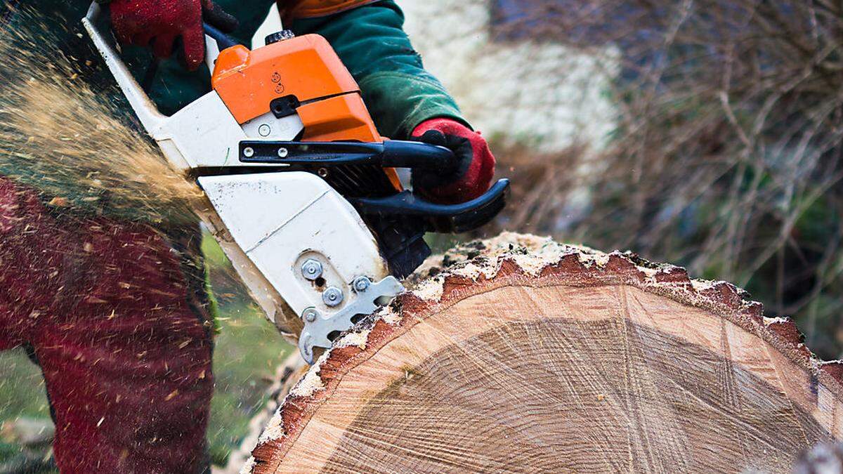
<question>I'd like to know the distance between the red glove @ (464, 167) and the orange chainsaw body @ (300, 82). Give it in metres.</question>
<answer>approx 0.22 m</answer>
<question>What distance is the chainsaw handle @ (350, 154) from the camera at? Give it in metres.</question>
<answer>Its depth is about 1.39 m.</answer>
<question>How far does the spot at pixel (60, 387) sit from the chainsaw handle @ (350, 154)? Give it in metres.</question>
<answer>Somewhere around 0.47 m.</answer>
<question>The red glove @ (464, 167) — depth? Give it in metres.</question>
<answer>1.47 m.</answer>
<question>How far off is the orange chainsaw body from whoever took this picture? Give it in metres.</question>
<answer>1.38 m from the camera.</answer>
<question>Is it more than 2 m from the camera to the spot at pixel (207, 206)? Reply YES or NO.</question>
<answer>NO</answer>
